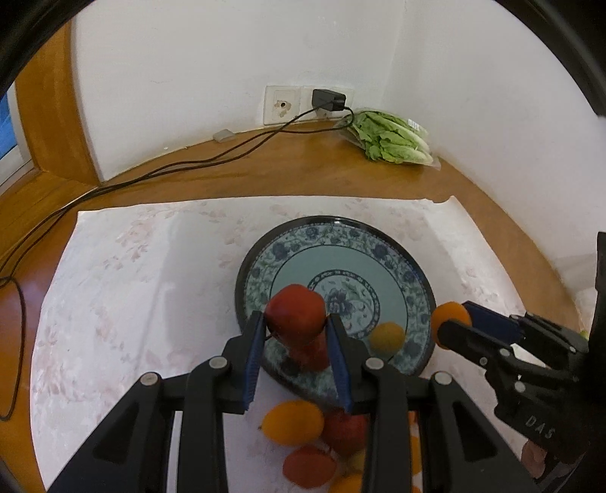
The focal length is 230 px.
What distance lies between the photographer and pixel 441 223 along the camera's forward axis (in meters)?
0.287

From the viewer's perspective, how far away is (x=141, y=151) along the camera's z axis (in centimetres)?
29.4

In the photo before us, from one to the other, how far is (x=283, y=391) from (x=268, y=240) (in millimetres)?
124

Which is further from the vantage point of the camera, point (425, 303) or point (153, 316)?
point (425, 303)

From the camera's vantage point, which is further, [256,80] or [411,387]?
[256,80]

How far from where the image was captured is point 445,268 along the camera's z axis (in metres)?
0.233

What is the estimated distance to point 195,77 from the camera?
261 mm

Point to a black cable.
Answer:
(151, 175)

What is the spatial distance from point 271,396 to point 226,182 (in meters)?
0.261

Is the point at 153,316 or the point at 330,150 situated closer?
the point at 153,316

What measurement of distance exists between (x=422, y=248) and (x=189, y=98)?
0.412 m

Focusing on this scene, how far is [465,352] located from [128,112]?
0.462 meters

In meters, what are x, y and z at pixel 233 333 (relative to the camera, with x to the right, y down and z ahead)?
(-0.044, 0.055, 0.164)

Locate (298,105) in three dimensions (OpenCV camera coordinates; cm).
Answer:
(1.2, -33.0, 42.0)

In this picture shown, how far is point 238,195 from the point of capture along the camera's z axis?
0.908 feet

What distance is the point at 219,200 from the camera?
0.264 metres

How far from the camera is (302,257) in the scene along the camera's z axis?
0.209 m

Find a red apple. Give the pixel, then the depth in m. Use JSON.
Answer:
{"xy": [295, 313], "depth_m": 0.105}

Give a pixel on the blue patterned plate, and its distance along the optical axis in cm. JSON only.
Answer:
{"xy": [341, 243], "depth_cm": 22.5}

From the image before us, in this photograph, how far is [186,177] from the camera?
292 mm

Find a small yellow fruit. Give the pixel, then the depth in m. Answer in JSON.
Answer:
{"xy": [386, 336], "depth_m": 0.151}
